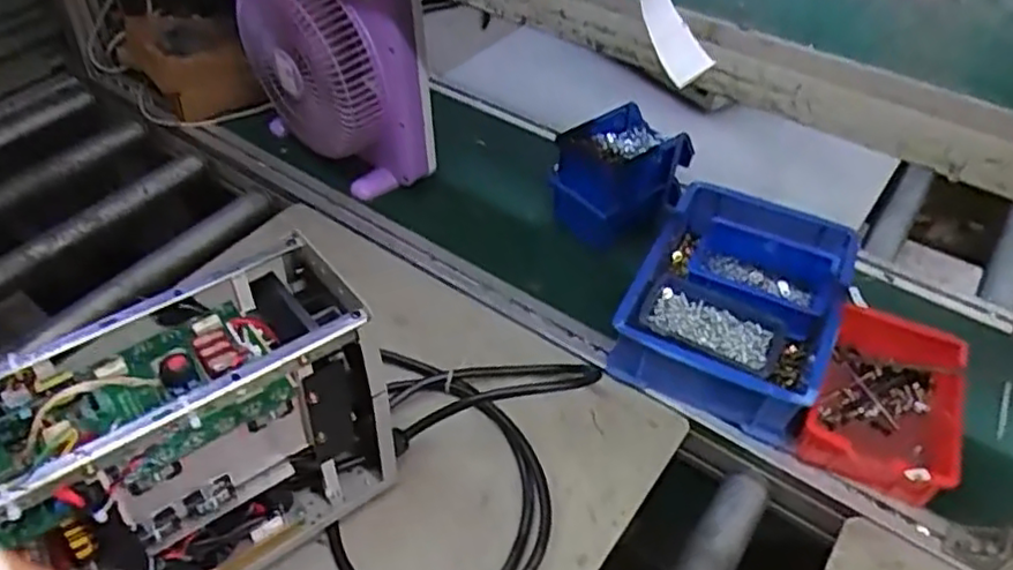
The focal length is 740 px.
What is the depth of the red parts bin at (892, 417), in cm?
78.0
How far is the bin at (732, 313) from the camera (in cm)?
86.6
